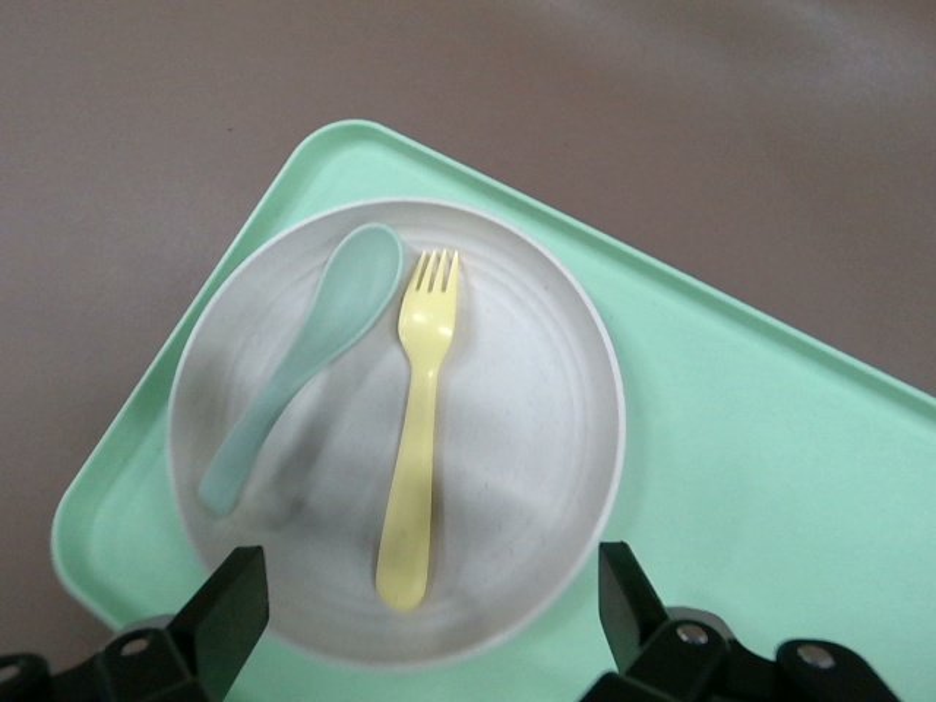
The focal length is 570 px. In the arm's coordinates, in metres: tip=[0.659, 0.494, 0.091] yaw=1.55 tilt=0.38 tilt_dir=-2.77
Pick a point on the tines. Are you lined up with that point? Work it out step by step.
Tines: pixel (435, 269)
Where the gripper would land: (474, 536)
Error right in the image ~ -0.014 m
Error up in the image ~ 0.118 m
Image right, in the arm's axes = (cos(yaw), sin(yaw)) = (cos(1.55), sin(1.55)) = (0.021, 1.000)
Image up, in the arm's axes = (-sin(yaw), cos(yaw)) = (-1.000, 0.021)
Move = error right * image right + error up * image up = -0.014 * (0.021, 1.000) + 0.118 * (-1.000, 0.021) = (-0.118, -0.012) m
New position = tip + move = (0.659, 0.494) + (-0.118, -0.012) = (0.541, 0.482) m
Distance to move = sqrt((-0.118)**2 + (-0.012)**2) = 0.119 m
Lined up (within 0.02 m)? 0.119 >= 0.02, so no
